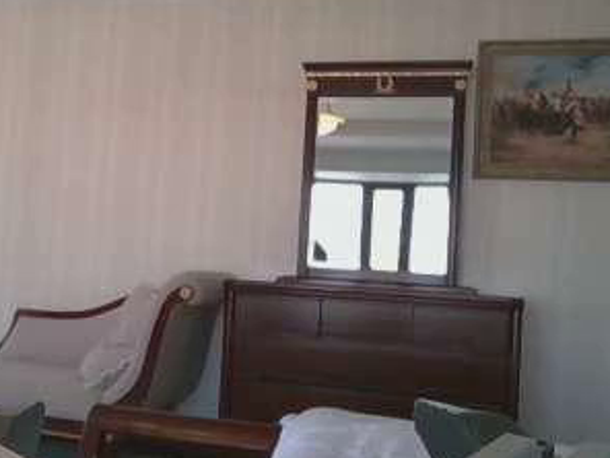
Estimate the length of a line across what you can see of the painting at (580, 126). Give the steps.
Real span ≈ 58.0 cm
Edges: (580, 42), (580, 178)
Span in the image = 178 − 42 = 136 px
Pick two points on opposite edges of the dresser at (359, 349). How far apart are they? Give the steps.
Real span ≈ 112.4 cm
Edges: (225, 349), (520, 349)
Span in the image = 520 − 225 = 295 px
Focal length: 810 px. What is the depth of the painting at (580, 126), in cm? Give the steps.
Distance = focal length × real span / span in the image = 810 × 58.0 / 136 = 345.4 cm
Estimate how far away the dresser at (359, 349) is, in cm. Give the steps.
Distance = focal length × real span / span in the image = 810 × 112.4 / 295 = 308.6 cm
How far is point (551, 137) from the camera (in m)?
3.45
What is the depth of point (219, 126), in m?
3.88
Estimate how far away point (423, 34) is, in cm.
363.1
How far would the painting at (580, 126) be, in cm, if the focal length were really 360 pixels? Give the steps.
Distance = focal length × real span / span in the image = 360 × 58.0 / 136 = 153.5 cm
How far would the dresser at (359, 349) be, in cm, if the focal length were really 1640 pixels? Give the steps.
Distance = focal length × real span / span in the image = 1640 × 112.4 / 295 = 624.9 cm
